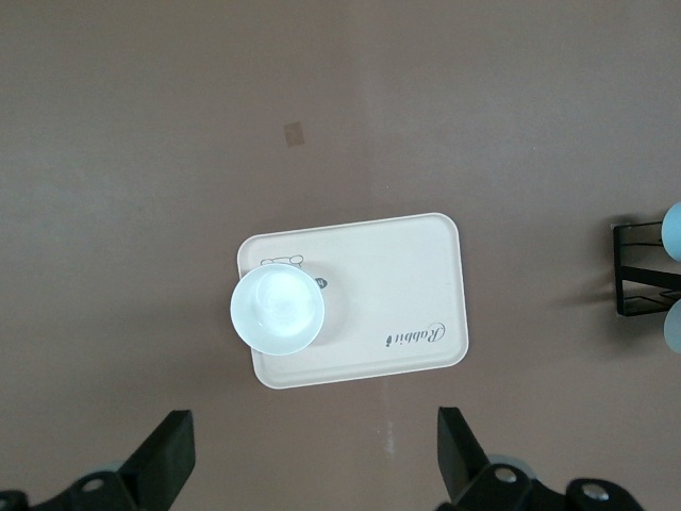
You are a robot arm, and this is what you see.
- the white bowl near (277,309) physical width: 11.8 cm
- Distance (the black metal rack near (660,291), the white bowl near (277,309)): 54.6 cm
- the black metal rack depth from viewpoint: 58.6 cm
